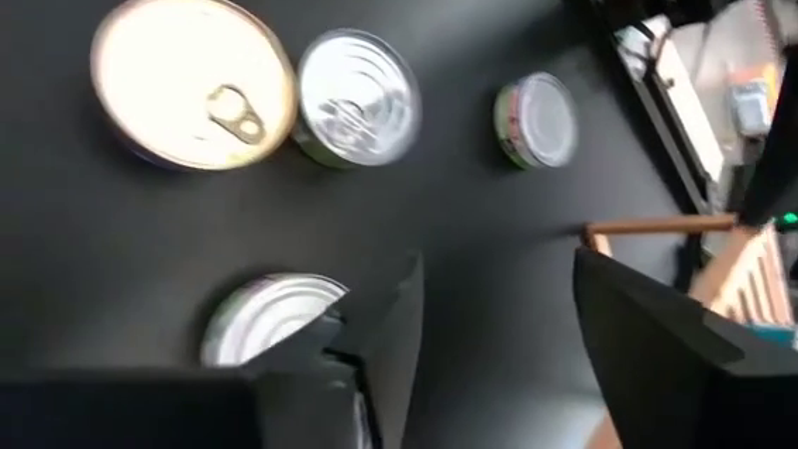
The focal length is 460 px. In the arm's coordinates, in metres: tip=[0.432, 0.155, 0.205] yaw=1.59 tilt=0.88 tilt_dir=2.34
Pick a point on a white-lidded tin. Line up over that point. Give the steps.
White-lidded tin: at (192, 76)
Spot straight below the gripper: (230, 277)
Gap right in the picture ≈ -0.040 m
Gap up in the picture ≈ 0.093 m
Picture right, in the arm's axes = (cos(yaw), sin(yaw)) = (cos(1.59), sin(1.59)) = (-0.019, 1.000)
Picture up, in the arm's axes = (-sin(yaw), cos(yaw)) = (-1.000, -0.019)
Move = gap right × picture right + gap up × picture up = -0.040 × (-0.019, 1.000) + 0.093 × (-1.000, -0.019) = (-0.092, -0.042) m
Goal = tip + move = (0.432, 0.155) + (-0.092, -0.042) = (0.340, 0.113) m
Length of the move = √((-0.092)² + (-0.042)²) = 0.101 m
Lined up before moving (within 0.02 m)? 0.101 ≥ 0.02, so no
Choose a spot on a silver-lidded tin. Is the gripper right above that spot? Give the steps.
Silver-lidded tin: at (358, 123)
Spot straight below the gripper: (230, 277)
Gap right in the picture ≈ 0.056 m
Gap up in the picture ≈ 0.096 m
Picture right, in the arm's axes = (cos(yaw), sin(yaw)) = (cos(1.59), sin(1.59)) = (-0.019, 1.000)
Picture up, in the arm's axes = (-sin(yaw), cos(yaw)) = (-1.000, -0.019)
Move = gap right × picture right + gap up × picture up = 0.056 × (-0.019, 1.000) + 0.096 × (-1.000, -0.019) = (-0.097, 0.054) m
Goal = tip + move = (0.432, 0.155) + (-0.097, 0.054) = (0.335, 0.209) m
Length of the move = √((-0.097)² + 0.054²) = 0.111 m
Lined up (within 0.02 m)? 0.111 ≥ 0.02, so no
